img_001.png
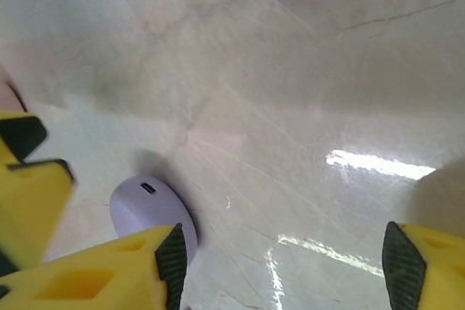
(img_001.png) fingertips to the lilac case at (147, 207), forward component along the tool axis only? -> 56 millimeters
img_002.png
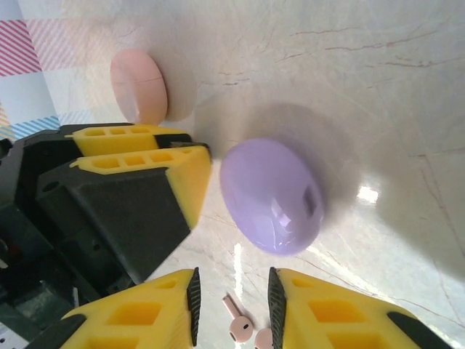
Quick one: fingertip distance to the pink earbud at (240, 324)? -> 122 millimeters
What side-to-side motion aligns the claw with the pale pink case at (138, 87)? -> Left 54 millimeters
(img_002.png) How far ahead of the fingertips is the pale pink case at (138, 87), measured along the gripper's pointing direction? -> 101 millimeters
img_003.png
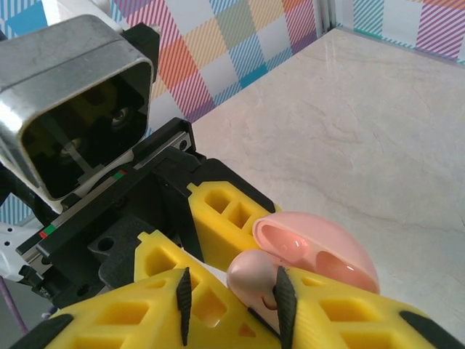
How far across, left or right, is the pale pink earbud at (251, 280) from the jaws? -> Right 6 millimeters
